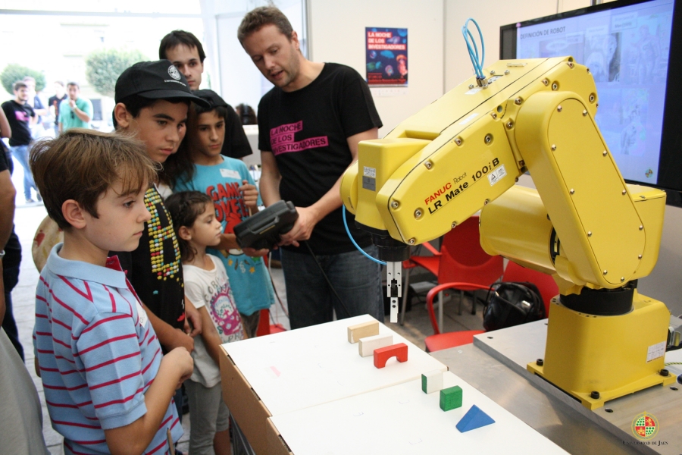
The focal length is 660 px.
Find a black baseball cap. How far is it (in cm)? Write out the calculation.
Position in the image: (154, 83)
Edge pixels: (117, 79), (208, 103)
Size in the image = √((208 - 117)² + (103 - 79)²) = 94 px
Actual size ≈ 27.6 cm
Distance from the camera = focal length × actual size / size in the image = 660 × 27.6 / 94 = 193.8 cm
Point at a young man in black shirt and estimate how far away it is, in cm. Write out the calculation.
Position in the image: (312, 168)
Edge pixels: (280, 11), (339, 316)
Size in the image = √((339 - 280)² + (316 - 11)²) = 311 px
Actual size ≈ 109.3 cm
Distance from the camera = focal length × actual size / size in the image = 660 × 109.3 / 311 = 232.0 cm
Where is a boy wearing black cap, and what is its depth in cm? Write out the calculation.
Position in the image: (158, 245)
Edge pixels: (149, 63), (179, 406)
Size in the image = √((179 - 149)² + (406 - 63)²) = 344 px
Actual size ≈ 100.9 cm
Distance from the camera = focal length × actual size / size in the image = 660 × 100.9 / 344 = 193.6 cm
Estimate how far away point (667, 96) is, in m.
1.646
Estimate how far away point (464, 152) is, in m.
1.248
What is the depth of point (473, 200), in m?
1.277
